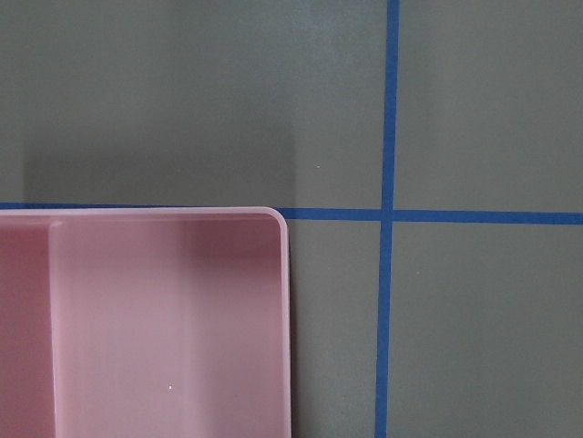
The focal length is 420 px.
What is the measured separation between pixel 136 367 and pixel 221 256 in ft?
0.43

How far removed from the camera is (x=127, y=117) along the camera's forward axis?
0.39 metres

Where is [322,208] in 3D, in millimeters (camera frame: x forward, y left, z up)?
(372, -26, 8)

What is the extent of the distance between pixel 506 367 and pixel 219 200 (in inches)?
11.35

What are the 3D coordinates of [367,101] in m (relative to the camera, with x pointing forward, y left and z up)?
(0.365, -0.065, 0.100)

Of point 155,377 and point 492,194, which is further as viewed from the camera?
point 155,377

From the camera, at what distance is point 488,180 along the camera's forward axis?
35.8cm

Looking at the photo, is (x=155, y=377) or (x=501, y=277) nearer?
(x=501, y=277)

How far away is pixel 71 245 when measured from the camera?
390 millimetres

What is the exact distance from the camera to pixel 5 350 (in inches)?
13.55

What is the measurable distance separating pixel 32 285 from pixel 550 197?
454 millimetres

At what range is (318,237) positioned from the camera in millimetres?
373

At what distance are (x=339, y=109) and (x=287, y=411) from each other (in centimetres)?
24.3

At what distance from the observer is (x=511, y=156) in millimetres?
356

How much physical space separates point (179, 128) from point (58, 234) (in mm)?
151

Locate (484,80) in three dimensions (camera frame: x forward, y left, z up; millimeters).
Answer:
(356, -162, 116)

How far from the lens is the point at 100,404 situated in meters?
0.39

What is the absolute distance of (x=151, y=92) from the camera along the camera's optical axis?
38.2cm

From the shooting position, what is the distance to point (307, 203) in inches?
14.67

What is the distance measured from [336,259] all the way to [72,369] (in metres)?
0.27

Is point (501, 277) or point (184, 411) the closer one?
point (501, 277)
